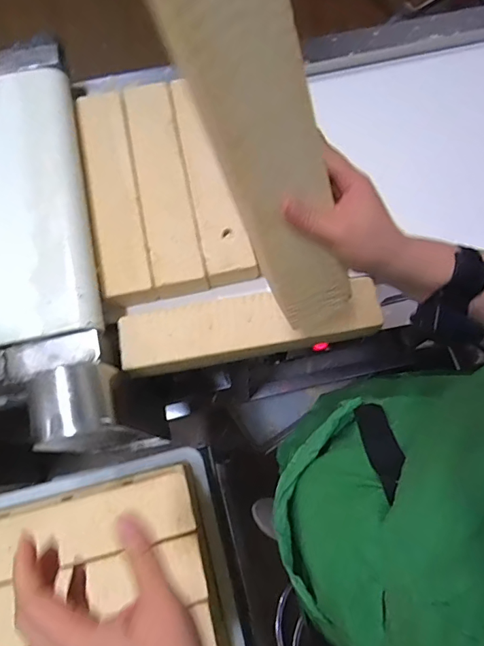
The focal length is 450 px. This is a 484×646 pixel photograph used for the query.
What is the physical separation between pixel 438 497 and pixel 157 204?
0.543 m

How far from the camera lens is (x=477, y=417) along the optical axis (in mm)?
287

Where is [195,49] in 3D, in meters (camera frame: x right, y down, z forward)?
(-0.030, -0.176, 0.287)

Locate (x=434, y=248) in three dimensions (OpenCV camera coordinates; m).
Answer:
(0.182, -0.070, 0.421)

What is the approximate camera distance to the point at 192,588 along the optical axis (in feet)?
1.837

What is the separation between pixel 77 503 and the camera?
0.596m

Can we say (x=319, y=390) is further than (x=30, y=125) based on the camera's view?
Yes

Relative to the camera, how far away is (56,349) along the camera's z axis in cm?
55.0

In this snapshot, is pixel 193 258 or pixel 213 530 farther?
pixel 213 530

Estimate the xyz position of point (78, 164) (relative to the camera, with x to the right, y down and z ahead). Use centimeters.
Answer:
(-24.8, -24.0, 67.5)

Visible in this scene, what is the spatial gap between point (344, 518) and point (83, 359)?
0.352m

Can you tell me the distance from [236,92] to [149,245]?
0.378 meters

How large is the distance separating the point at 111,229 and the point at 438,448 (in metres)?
0.528

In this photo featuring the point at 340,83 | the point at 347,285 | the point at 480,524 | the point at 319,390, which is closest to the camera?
the point at 480,524

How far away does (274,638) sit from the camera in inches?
50.85

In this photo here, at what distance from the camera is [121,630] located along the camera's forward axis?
265 millimetres

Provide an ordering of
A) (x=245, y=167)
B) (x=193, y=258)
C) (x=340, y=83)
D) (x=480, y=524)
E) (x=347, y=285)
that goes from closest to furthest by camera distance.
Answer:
(x=480, y=524), (x=245, y=167), (x=347, y=285), (x=193, y=258), (x=340, y=83)

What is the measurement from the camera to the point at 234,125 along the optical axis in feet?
1.061

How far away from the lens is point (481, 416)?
28.5cm

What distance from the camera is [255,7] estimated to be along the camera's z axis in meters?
0.277

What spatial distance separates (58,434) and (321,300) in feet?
1.044

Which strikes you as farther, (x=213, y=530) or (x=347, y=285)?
(x=213, y=530)

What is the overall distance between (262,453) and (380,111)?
1.049m
